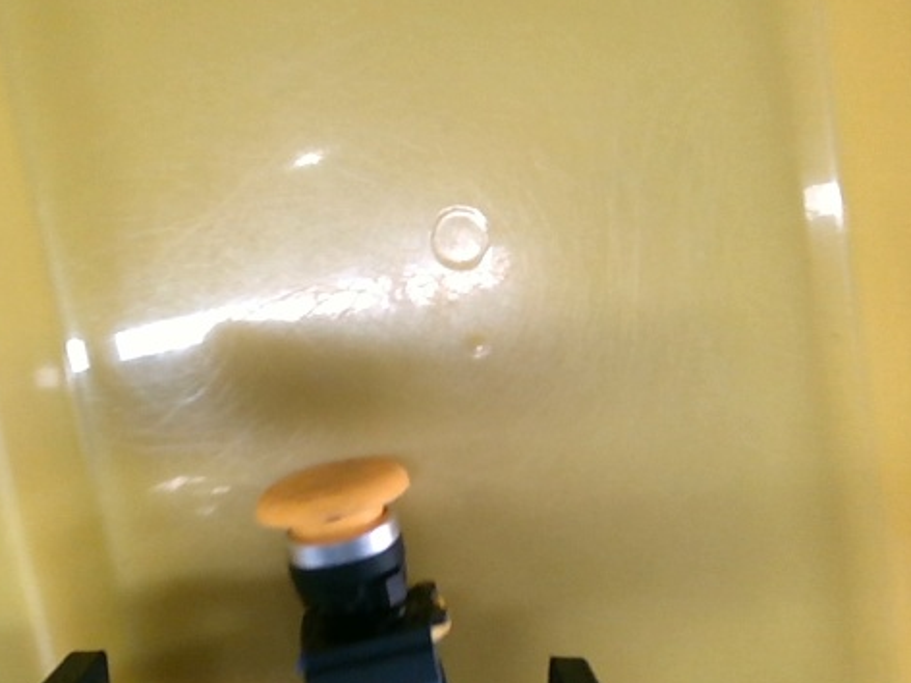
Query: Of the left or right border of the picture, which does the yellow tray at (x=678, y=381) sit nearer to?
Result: right
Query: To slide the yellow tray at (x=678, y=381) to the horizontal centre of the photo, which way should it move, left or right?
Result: left
